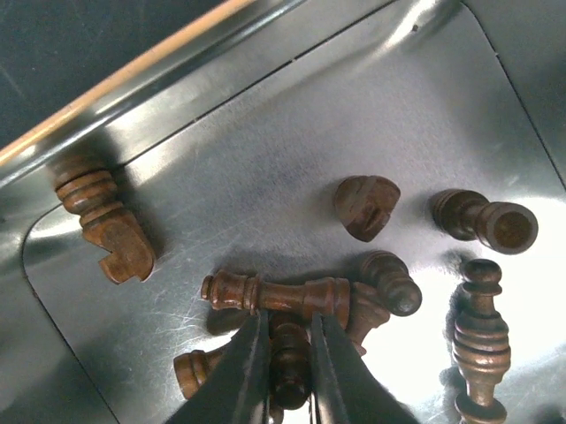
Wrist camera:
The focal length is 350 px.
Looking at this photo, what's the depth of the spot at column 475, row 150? Around 0.115 metres.
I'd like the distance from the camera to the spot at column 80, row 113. Around 0.068 metres.
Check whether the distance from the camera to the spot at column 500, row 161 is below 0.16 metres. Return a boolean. True
